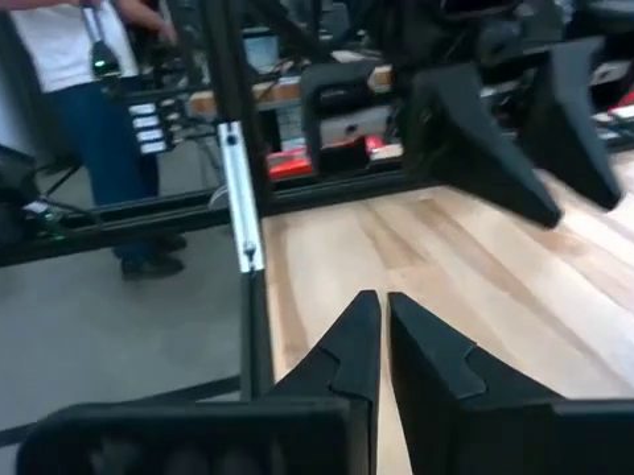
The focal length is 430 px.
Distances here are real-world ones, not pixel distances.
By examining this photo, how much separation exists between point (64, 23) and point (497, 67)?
1563 mm

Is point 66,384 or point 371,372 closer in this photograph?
point 371,372

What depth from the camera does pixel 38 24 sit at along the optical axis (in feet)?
4.457

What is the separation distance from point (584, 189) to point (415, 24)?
113mm

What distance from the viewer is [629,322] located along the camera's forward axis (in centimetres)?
25.4

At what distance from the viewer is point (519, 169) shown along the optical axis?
162 mm

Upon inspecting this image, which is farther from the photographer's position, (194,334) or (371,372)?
(194,334)

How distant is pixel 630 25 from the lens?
0.190 m

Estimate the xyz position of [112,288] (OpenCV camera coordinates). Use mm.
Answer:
(-940, 236, 2063)

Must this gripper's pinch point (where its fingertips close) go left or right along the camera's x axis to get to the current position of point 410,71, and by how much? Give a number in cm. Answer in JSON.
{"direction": "right", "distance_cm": 2.2}

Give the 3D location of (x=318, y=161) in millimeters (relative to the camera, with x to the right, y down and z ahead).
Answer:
(1, -37, 209)

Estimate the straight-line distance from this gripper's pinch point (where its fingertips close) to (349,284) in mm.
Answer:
233

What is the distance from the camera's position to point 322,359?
0.227 ft

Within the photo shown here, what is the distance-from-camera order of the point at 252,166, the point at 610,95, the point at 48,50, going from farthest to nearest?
the point at 48,50, the point at 252,166, the point at 610,95

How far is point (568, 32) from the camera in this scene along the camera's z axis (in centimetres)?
20.1

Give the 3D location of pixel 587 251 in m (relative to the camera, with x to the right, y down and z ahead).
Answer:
(0.221, 0.011, 0.331)

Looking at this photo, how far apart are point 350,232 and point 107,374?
4.679 ft

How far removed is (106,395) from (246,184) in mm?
1326

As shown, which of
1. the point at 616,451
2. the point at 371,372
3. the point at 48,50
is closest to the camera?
the point at 616,451

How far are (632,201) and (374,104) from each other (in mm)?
346

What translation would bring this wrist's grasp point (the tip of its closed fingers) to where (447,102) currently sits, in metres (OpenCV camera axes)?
(0.035, -0.075, 0.067)

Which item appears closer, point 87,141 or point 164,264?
point 87,141

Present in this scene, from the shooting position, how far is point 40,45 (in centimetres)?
138.0

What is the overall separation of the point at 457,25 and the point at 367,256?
21.5cm

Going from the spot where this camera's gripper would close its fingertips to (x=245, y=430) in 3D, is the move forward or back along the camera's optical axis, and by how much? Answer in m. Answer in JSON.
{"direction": "back", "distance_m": 0.073}

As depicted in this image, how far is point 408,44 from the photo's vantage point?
207 mm

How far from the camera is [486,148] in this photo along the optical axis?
6.65 inches
